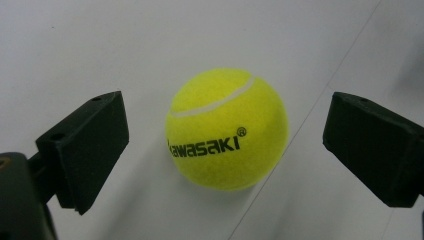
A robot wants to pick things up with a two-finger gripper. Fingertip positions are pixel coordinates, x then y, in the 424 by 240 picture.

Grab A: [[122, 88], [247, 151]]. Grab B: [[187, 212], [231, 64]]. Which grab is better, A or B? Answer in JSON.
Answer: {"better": "B", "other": "finger_hits_object"}

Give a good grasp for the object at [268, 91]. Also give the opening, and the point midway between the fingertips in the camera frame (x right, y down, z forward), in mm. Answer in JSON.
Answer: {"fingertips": [[169, 79], [273, 189]], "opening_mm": 83, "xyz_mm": [5, 7, 119]}

